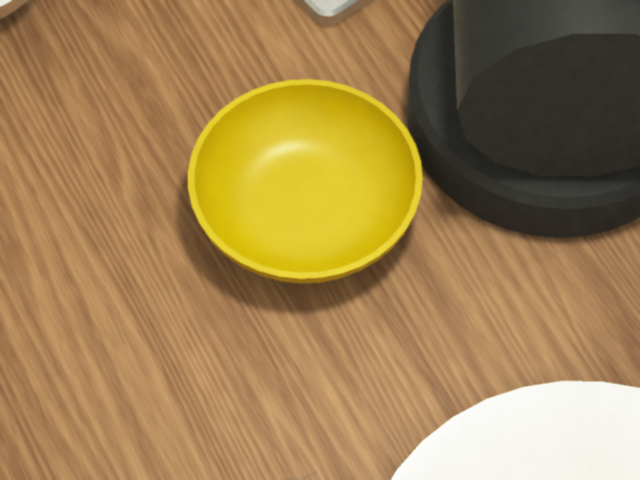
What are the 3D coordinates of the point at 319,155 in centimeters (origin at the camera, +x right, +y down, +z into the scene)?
(0.0, -4.2, 74.1)

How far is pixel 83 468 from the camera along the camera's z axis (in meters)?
0.665

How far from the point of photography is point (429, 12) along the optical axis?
0.790 m

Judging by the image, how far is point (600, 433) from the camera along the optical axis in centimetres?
66.0

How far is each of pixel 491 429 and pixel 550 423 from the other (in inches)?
1.04

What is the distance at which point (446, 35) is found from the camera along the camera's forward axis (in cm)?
73.9

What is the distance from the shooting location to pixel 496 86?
2.074ft

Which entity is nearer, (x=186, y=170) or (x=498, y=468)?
(x=498, y=468)

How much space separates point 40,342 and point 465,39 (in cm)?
23.9

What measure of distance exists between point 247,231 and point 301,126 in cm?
6.3

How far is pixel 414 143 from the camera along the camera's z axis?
714 mm

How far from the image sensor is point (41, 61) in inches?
30.49

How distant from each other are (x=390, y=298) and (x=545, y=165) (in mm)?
95

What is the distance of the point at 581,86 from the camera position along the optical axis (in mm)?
631

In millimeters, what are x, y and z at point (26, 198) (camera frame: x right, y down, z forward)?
(-143, -20, 734)

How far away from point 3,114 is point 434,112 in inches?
8.60

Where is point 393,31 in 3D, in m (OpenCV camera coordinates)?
(0.038, -0.109, 0.784)

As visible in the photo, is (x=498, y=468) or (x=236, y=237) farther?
(x=236, y=237)

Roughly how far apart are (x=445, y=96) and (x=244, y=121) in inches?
3.88

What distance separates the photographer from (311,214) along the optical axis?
2.376 feet
